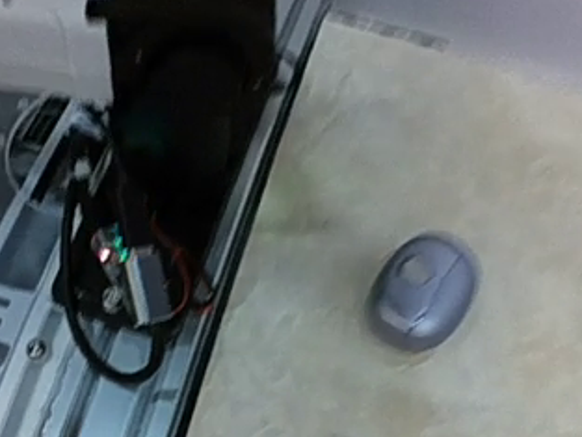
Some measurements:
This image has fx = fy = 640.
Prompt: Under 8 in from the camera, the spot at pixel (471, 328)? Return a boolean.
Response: False

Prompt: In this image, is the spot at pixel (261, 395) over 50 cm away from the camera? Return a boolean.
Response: False

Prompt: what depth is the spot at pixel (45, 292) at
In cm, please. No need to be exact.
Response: 31 cm, roughly.

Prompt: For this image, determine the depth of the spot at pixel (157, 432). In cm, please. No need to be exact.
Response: Roughly 28 cm.

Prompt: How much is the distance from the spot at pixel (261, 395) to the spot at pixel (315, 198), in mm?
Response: About 117 mm, straight-line.

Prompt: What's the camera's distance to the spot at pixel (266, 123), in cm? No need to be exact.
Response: I'd say 38 cm.

